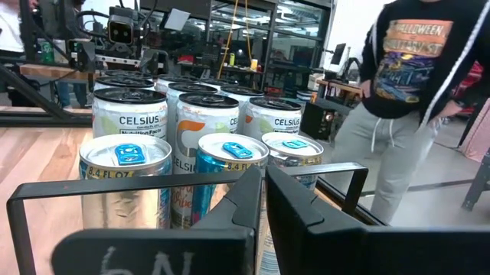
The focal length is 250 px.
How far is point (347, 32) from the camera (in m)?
4.204
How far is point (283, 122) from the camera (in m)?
0.225
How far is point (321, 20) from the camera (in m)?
4.373
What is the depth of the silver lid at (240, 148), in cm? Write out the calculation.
Physical span ≈ 5.3 cm
Edge pixels: (198, 143), (268, 152)
Span in the image = √((268 − 198)² + (152 − 143)²) = 71 px
Distance from the camera = focal length × physical span / span in the image = 250 × 5.3 / 71 = 18.7 cm
